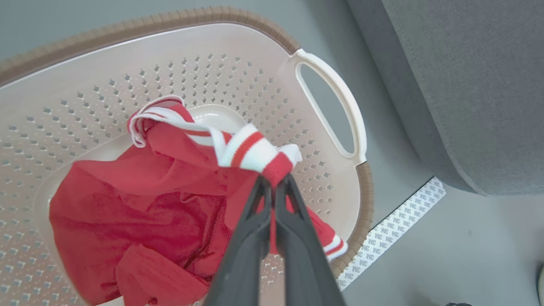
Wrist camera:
(1) What depth does the camera see the spot at pixel (273, 109) at, in m?
Solution: It's about 0.254 m away.
(2) What depth does the camera see the spot at pixel (364, 66) at, in m?
Solution: It's about 0.397 m away.
(3) What depth does the camera see the spot at pixel (500, 14) at, in m?
Solution: It's about 0.245 m away.
(4) What depth does the camera see the spot at pixel (506, 75) at, in m?
Solution: It's about 0.256 m away.
(5) What depth does the camera see the spot at pixel (480, 28) at, in m?
Solution: It's about 0.258 m away.
(6) What depth does the camera see the spot at pixel (436, 13) at, in m?
Solution: It's about 0.281 m away.
(7) How far back from the lens is the spot at pixel (502, 144), in m?
Solution: Around 0.281 m.
